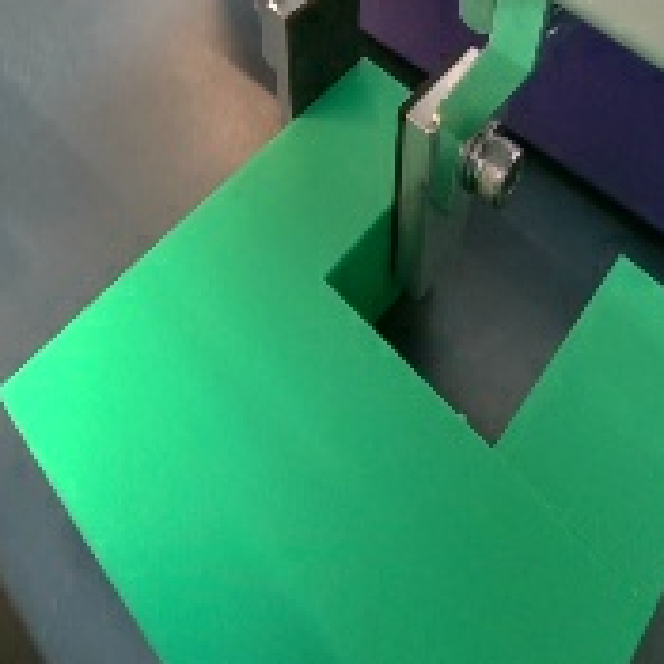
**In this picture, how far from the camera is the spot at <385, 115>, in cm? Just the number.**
14.4

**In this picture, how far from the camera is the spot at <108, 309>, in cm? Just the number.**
11.9

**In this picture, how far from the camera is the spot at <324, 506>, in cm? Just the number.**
10.1

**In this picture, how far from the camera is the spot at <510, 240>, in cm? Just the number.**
16.9

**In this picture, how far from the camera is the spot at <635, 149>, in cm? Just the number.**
15.6

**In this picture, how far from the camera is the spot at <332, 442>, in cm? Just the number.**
10.7

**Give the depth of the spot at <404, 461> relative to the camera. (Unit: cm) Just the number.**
10.5

